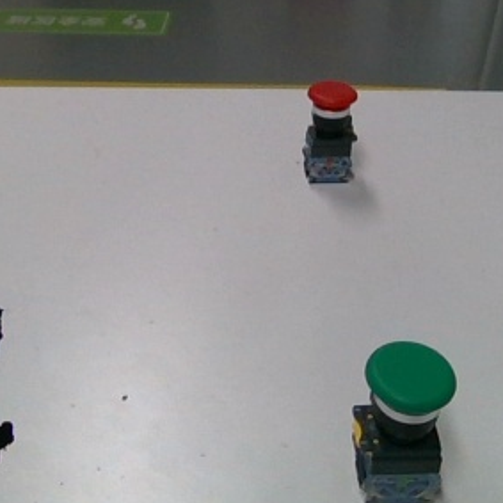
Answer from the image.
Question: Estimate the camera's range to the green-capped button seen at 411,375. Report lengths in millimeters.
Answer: The depth is 291 mm.

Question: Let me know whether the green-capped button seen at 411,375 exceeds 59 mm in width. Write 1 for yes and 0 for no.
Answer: 0

